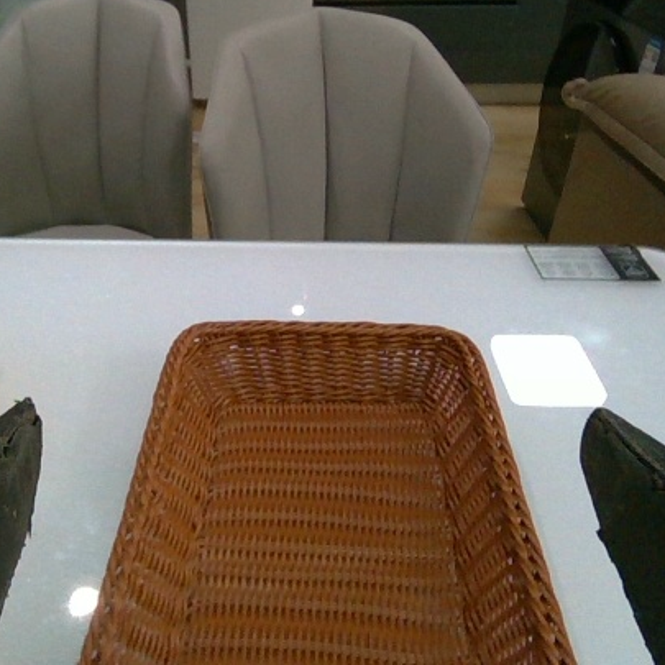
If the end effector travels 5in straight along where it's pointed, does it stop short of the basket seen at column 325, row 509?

yes

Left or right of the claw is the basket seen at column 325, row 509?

right

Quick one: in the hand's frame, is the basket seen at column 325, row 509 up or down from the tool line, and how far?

12.3in down

